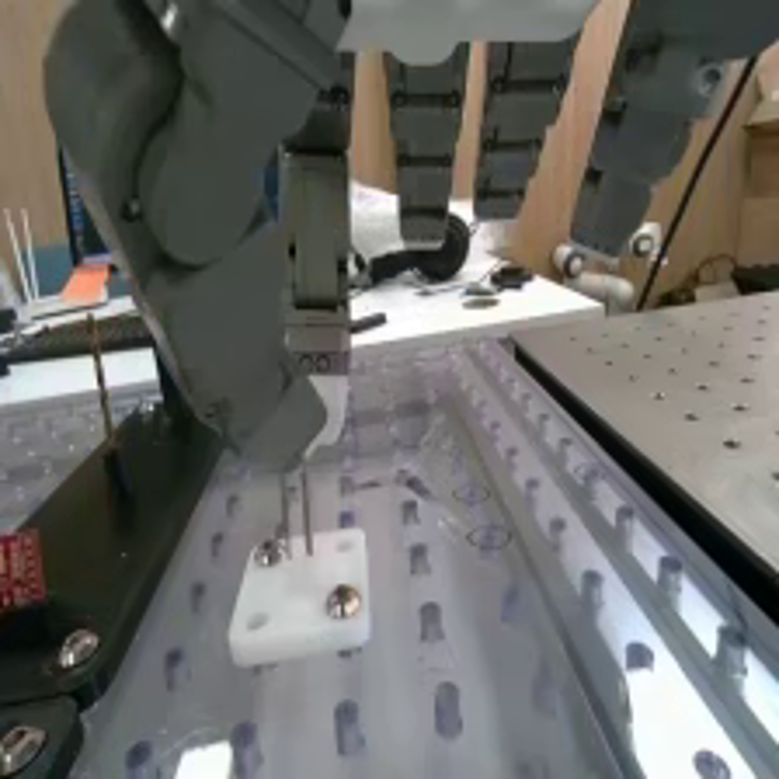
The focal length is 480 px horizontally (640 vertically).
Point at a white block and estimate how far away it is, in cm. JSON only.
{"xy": [279, 613], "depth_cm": 13.7}
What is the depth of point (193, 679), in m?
0.13
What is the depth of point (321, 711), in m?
0.12
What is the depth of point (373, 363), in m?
0.34
